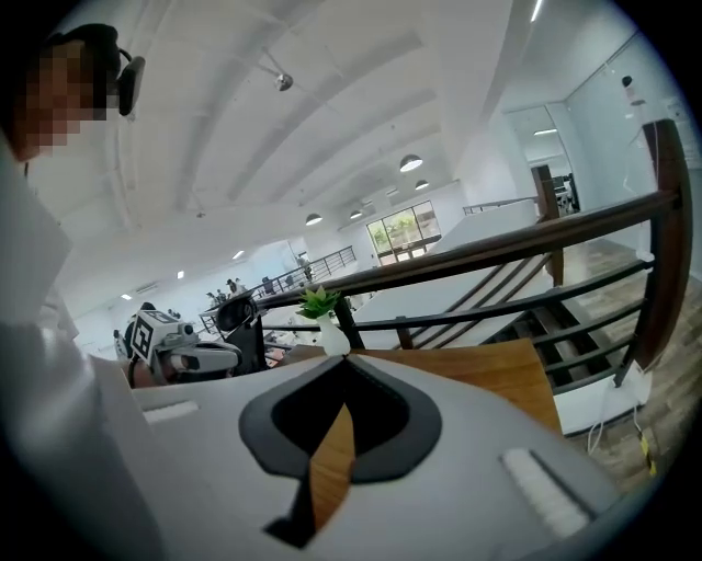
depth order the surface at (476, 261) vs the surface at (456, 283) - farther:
The surface at (456, 283)
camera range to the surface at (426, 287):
200 cm
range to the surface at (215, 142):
206 cm
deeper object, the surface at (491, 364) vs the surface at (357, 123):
The surface at (357, 123)
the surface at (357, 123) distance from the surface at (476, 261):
424 cm
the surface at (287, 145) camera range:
303 cm
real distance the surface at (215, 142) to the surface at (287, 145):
153 cm
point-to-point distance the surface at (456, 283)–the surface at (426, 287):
38 cm
